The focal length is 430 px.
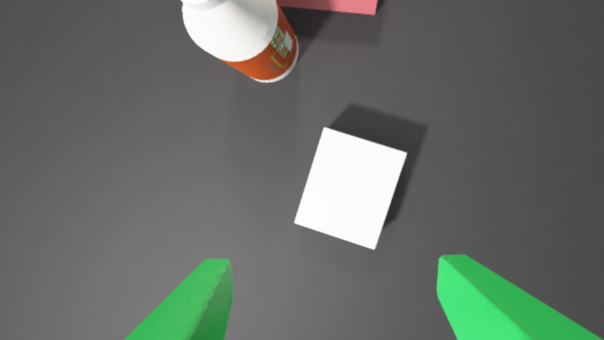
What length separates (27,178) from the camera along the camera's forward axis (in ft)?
1.54

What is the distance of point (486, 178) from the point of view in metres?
0.41

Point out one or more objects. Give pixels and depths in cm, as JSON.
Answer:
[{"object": "box", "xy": [350, 188], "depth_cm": 38.1}, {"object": "bottle", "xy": [244, 35], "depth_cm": 27.9}]

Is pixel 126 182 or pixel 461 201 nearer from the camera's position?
pixel 461 201

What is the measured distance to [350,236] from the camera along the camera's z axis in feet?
1.26

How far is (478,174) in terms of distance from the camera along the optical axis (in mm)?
414

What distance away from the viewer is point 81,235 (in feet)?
1.53

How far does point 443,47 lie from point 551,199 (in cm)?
17.7

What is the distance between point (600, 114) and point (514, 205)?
112 millimetres

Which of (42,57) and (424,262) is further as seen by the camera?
(42,57)

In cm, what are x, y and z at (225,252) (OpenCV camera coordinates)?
(-8.0, 8.6, 44.9)

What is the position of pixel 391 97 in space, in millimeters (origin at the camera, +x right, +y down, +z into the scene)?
(87, -70, 419)

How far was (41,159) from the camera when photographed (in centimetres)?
46.6

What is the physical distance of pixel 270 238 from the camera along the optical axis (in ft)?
1.45

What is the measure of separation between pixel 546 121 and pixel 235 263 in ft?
1.10

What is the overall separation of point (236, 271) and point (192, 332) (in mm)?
379

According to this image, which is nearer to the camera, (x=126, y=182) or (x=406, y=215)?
(x=406, y=215)

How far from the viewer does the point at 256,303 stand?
0.45 m
